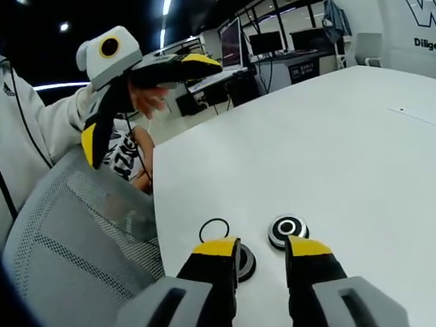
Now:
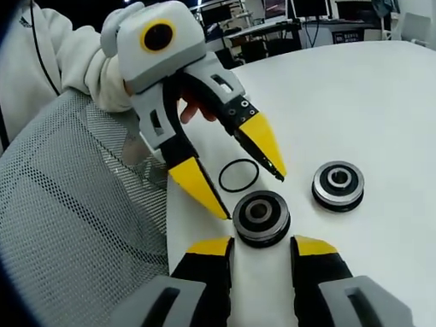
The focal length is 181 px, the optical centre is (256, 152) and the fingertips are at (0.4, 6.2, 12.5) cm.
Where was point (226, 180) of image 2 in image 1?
[205, 236]
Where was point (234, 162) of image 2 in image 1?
[210, 221]
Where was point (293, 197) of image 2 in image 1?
[256, 244]
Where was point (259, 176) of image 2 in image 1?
[230, 231]
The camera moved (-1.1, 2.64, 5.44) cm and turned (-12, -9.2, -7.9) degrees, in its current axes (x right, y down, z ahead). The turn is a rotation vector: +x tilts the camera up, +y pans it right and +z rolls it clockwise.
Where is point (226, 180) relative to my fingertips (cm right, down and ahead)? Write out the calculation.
Same point in image 1: (205, 236)
Lens distortion: too large to triangulate
Estimated depth ≈ 18.2 cm
Right of the camera = (x - centre x) * depth / focal length = (226 - 256) * 18.2 / 181 = -3.0 cm
Down from the camera = (y - centre y) * depth / focal length = (180 - 152) * 18.2 / 181 = 2.8 cm
Offset = (right, down, depth) - fingertips = (-3.0, 2.8, 18.2) - (0.4, 6.2, 12.5) = (-3.4, -3.4, 5.7) cm
Between the fingers? no
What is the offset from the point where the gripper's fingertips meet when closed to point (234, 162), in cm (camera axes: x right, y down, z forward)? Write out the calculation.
Same point in image 1: (210, 221)
Lens distortion: too large to triangulate
Estimated depth ≈ 19.8 cm
Right of the camera = (x - centre x) * depth / focal length = (234 - 256) * 19.8 / 181 = -2.4 cm
Down from the camera = (y - centre y) * depth / focal length = (162 - 152) * 19.8 / 181 = 1.1 cm
Offset = (right, down, depth) - fingertips = (-2.4, 1.1, 19.8) - (0.4, 6.2, 12.5) = (-2.8, -5.1, 7.3) cm
Between the fingers? no
